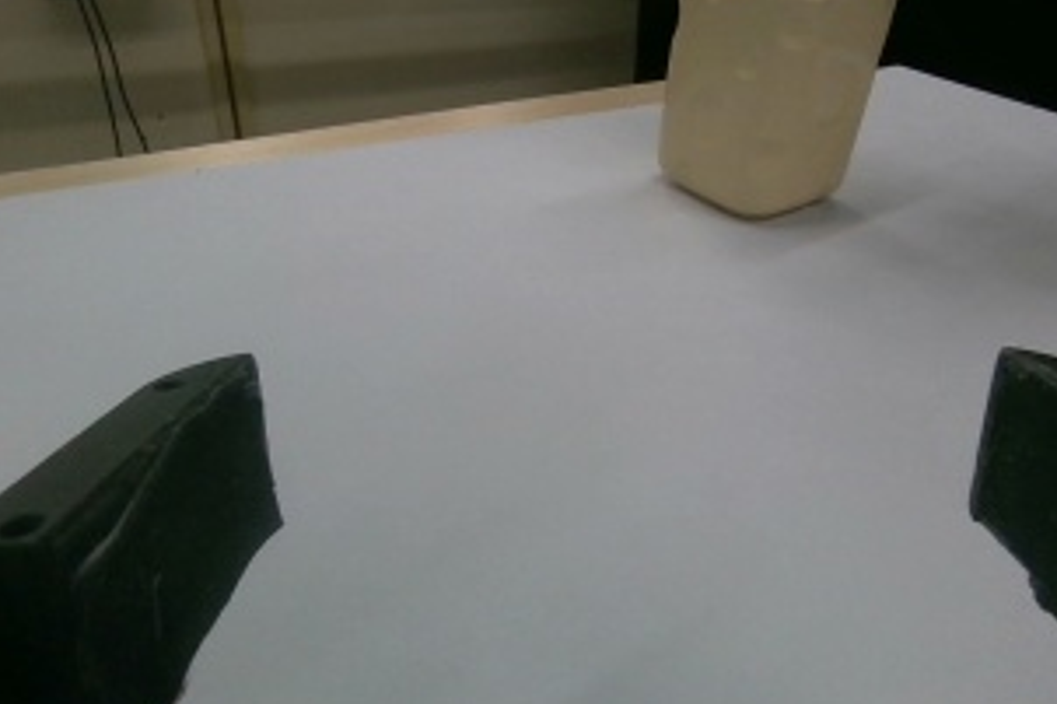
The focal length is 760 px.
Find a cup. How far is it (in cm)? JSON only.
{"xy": [778, 36], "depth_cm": 33.0}
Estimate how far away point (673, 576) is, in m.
0.199
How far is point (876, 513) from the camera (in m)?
0.222
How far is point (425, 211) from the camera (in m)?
0.370
